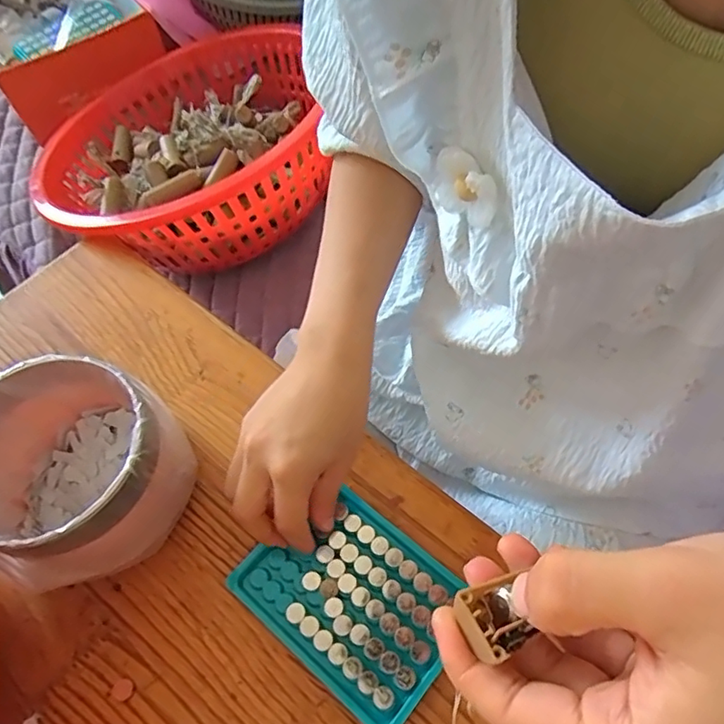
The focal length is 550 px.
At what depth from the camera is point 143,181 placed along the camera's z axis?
1.805 feet

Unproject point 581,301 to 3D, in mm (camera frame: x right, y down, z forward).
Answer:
(102, -28, 254)

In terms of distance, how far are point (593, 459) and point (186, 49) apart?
63.7 centimetres

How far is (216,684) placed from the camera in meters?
0.314

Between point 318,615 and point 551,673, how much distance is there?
0.652 feet

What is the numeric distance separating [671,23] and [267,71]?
1.798 feet

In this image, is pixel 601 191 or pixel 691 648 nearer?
pixel 691 648

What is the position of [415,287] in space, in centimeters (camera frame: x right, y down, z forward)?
(4.1, -5.5, 42.0)

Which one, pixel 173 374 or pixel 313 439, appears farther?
pixel 173 374

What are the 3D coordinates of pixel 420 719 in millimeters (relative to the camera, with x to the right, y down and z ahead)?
(33, 199, 292)

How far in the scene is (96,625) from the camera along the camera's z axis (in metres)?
0.336

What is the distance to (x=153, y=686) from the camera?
31.4 centimetres

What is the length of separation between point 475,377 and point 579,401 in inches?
2.59

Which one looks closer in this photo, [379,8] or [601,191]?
[601,191]

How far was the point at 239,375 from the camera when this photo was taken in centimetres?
42.3

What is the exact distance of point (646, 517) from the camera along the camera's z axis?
1.171 feet

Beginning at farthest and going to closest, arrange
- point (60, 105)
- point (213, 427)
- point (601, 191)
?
point (60, 105), point (213, 427), point (601, 191)

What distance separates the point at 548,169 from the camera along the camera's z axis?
20.5cm

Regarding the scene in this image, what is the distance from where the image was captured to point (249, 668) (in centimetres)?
31.6

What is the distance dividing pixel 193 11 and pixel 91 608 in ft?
2.276

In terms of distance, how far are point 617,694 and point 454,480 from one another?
0.955ft

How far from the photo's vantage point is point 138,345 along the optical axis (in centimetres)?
44.2

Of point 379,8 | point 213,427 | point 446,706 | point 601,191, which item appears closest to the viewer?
point 601,191
